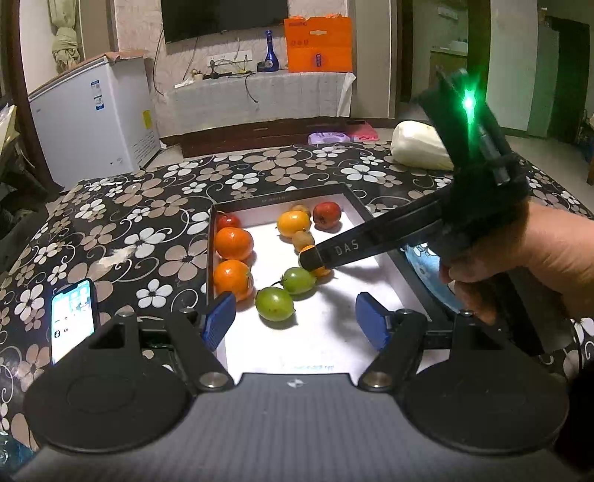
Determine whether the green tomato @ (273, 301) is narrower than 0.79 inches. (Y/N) N.
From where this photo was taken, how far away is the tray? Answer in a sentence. The camera is separated from the tray by 8.8 inches.
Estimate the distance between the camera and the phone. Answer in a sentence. From the viewpoint of this photo, the phone is 8.9 inches away.
